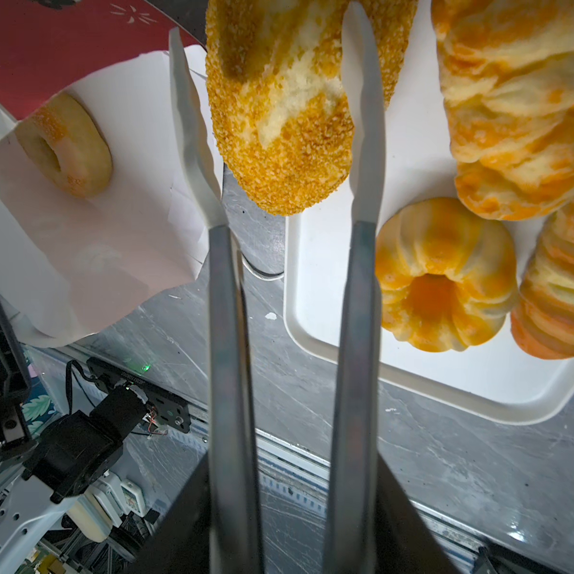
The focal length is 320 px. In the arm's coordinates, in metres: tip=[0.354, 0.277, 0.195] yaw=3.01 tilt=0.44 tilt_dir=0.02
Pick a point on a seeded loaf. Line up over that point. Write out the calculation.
Seeded loaf: at (276, 144)
Where the gripper would land: (379, 254)
Gap right in the picture ≈ -0.054 m
Gap up in the picture ≈ 0.062 m
Picture right, in the arm's axes = (cos(yaw), sin(yaw)) = (cos(3.01), sin(3.01)) = (-0.991, 0.131)
Picture up, in the arm's axes = (-sin(yaw), cos(yaw)) = (-0.131, -0.991)
Move = gap right * picture right + gap up * picture up = -0.054 * (-0.991, 0.131) + 0.062 * (-0.131, -0.991) = (0.045, -0.069) m
Goal = tip + move = (0.354, 0.277) + (0.045, -0.069) = (0.399, 0.208) m
Distance to move = sqrt(0.045^2 + (-0.069)^2) = 0.082 m
Lined up before moving (within 0.02 m)? 0.082 >= 0.02, so no
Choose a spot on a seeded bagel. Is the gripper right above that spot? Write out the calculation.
Seeded bagel: at (63, 145)
Where the gripper would land: (379, 254)
Gap right in the picture ≈ -0.274 m
Gap up in the picture ≈ 0.041 m
Picture right, in the arm's axes = (cos(yaw), sin(yaw)) = (cos(3.01), sin(3.01)) = (-0.991, 0.131)
Picture up, in the arm's axes = (-sin(yaw), cos(yaw)) = (-0.131, -0.991)
Move = gap right * picture right + gap up * picture up = -0.274 * (-0.991, 0.131) + 0.041 * (-0.131, -0.991) = (0.266, -0.077) m
Goal = tip + move = (0.354, 0.277) + (0.266, -0.077) = (0.620, 0.200) m
Distance to move = sqrt(0.266^2 + (-0.077)^2) = 0.277 m
Lined up (within 0.02 m)? 0.277 >= 0.02, so no
